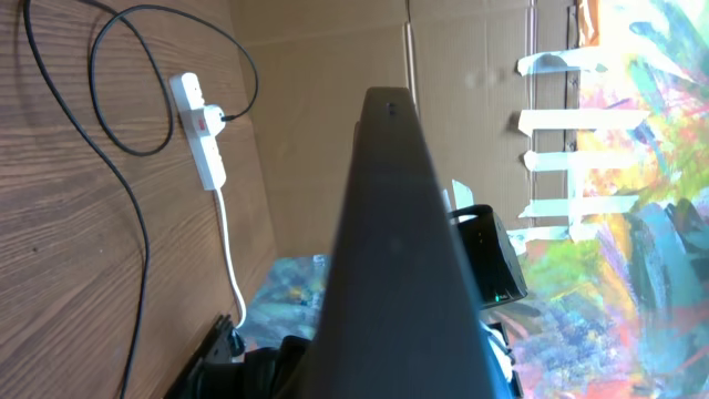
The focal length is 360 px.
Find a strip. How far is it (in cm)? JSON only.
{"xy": [559, 120], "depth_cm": 96.7}
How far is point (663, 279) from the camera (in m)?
1.093
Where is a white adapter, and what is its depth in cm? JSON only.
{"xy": [201, 116], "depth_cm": 60.4}
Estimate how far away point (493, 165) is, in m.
1.007
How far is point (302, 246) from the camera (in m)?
1.099
